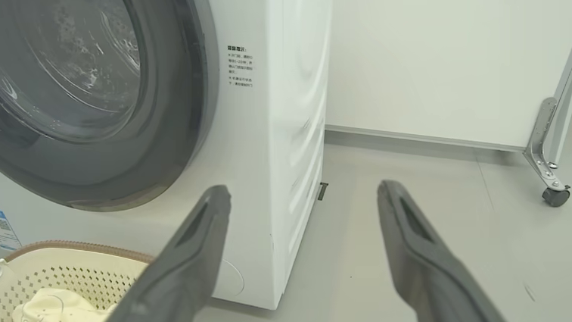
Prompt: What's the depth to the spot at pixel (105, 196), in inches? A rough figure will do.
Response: About 21 in

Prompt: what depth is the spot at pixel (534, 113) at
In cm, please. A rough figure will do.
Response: About 99 cm

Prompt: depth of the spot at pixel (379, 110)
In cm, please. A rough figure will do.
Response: About 108 cm

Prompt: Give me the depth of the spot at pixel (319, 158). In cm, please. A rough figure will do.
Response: About 89 cm

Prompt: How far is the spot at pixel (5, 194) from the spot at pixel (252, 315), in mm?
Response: About 467 mm

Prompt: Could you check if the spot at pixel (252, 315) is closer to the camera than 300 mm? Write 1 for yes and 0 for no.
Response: 0

